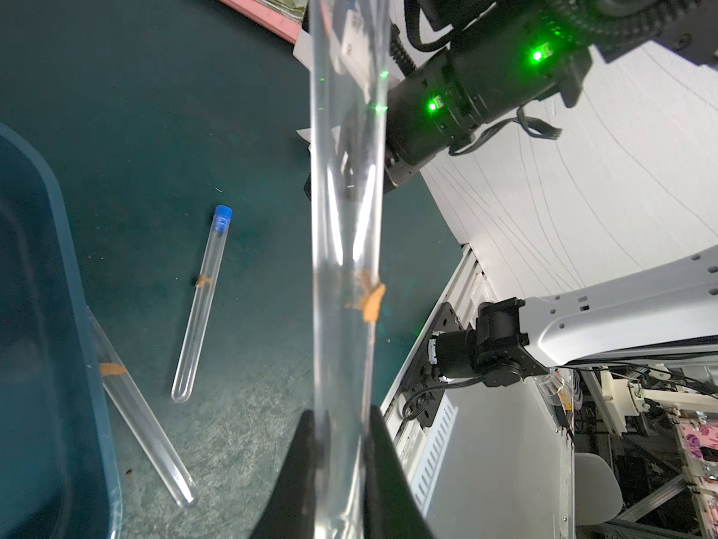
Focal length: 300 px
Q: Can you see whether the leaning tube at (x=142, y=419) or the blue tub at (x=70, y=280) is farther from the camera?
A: leaning tube
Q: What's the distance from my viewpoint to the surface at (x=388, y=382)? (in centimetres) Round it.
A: 39
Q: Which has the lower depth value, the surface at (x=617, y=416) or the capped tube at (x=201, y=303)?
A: capped tube at (x=201, y=303)
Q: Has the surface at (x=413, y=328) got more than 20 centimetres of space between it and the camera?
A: yes
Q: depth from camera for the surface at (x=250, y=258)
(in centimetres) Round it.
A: 29
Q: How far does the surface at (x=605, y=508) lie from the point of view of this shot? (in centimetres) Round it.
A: 99
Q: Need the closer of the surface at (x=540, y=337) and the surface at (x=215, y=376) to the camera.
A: surface at (x=215, y=376)
